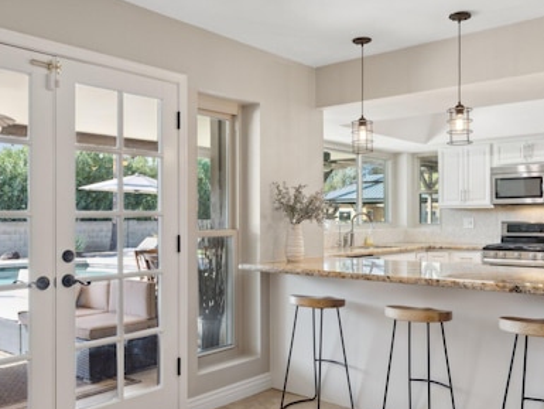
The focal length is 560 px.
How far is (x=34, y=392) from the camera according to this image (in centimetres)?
278

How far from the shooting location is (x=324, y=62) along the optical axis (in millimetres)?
4320

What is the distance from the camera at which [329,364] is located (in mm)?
3756

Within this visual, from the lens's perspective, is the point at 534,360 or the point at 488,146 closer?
the point at 534,360

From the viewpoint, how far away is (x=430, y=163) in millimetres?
7158

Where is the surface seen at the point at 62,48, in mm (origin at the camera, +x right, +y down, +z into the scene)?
(-1066, -794, 2895)

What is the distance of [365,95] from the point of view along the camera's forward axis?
13.6ft

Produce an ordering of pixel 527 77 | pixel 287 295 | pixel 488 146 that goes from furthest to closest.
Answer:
1. pixel 488 146
2. pixel 287 295
3. pixel 527 77

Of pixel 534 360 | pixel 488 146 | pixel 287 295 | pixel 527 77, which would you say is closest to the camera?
pixel 534 360

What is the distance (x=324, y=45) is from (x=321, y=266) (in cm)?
155

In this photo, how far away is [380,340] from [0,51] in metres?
2.65

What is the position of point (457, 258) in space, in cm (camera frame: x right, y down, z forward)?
(211, 61, 624)

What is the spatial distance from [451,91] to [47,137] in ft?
8.46

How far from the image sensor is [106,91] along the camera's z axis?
122 inches

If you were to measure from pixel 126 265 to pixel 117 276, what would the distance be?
0.08m

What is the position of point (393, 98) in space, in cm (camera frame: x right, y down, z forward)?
(89, -77, 404)

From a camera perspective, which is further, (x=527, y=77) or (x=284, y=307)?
(x=284, y=307)

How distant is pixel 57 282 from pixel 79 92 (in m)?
1.00

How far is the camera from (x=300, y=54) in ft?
13.5

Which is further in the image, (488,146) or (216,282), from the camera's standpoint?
(488,146)

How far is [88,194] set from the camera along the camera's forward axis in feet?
9.90

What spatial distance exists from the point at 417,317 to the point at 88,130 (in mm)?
2017

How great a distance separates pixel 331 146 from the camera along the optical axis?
6.32 metres
